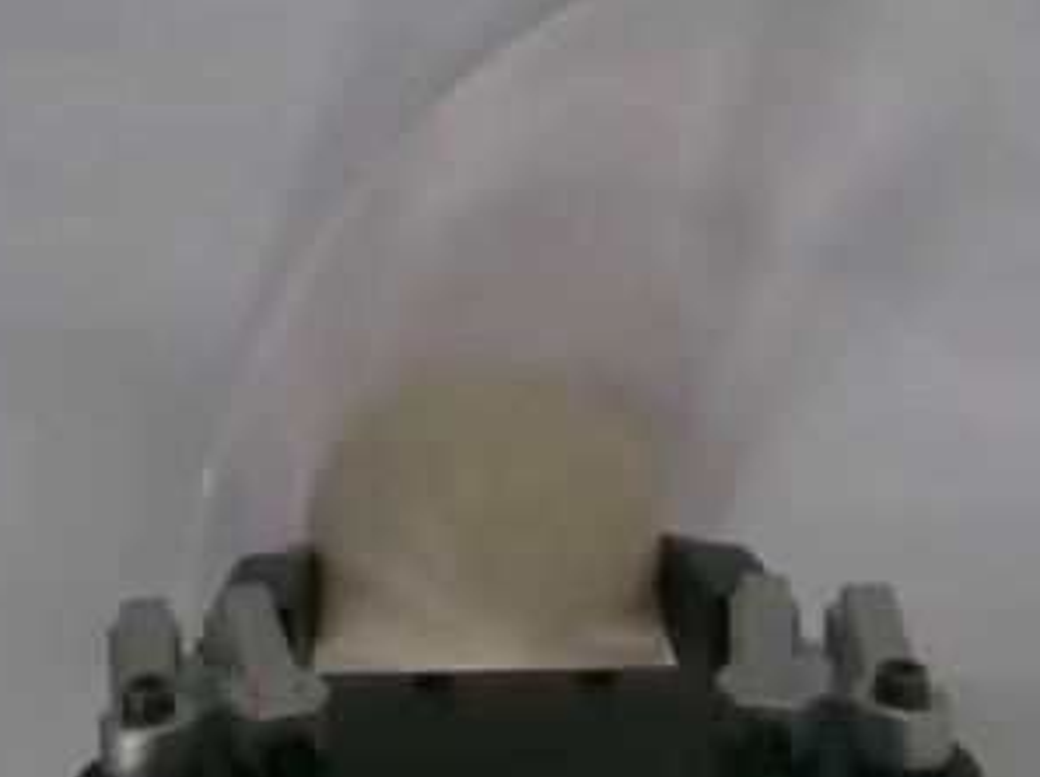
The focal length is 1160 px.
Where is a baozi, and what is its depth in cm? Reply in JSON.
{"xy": [488, 498], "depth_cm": 22.4}
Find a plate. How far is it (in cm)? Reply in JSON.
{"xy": [1017, 320], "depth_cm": 24.2}
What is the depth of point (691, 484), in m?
0.25
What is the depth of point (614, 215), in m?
0.24
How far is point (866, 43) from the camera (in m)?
0.23
